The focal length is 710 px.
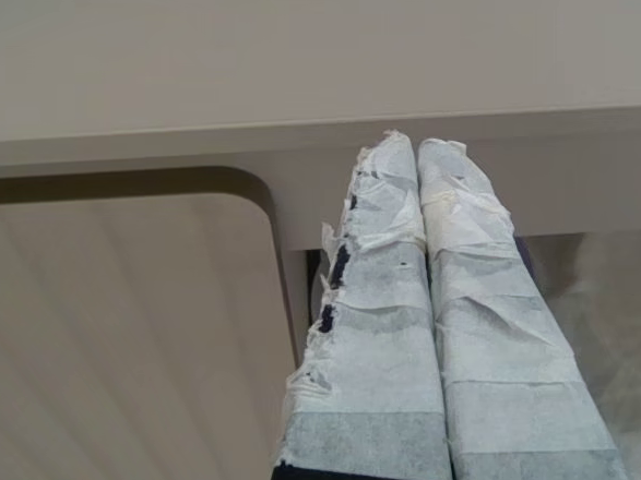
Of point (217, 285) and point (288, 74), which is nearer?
point (288, 74)

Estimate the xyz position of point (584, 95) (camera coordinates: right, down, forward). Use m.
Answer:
(0.108, -0.059, 0.284)

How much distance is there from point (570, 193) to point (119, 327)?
0.245 meters

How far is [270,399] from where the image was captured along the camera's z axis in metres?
0.467

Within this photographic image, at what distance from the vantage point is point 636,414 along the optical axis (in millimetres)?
661

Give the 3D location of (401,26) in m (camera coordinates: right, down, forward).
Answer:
(0.036, -0.097, 0.318)

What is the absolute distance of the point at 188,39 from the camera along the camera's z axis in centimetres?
32.1

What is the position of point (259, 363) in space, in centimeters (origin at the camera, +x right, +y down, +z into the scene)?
(-3.6, 7.3, 42.8)

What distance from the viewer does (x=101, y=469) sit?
0.558 meters

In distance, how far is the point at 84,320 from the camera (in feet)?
1.270

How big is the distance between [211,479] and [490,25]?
0.427 m

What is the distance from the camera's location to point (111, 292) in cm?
36.6

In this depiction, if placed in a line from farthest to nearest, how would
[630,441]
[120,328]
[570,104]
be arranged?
[630,441] → [120,328] → [570,104]

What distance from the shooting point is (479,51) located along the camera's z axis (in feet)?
1.001

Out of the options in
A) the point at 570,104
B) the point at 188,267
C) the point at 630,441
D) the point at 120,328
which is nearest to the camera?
the point at 570,104

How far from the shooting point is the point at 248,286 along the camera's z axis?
1.188ft

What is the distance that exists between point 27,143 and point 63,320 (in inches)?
5.03

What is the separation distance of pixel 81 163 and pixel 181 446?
290 millimetres

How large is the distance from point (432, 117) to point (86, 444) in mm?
371

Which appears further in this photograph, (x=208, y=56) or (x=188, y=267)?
(x=188, y=267)

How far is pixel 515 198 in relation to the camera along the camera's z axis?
33.1 centimetres

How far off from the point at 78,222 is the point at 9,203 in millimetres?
29

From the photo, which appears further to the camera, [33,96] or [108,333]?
[108,333]
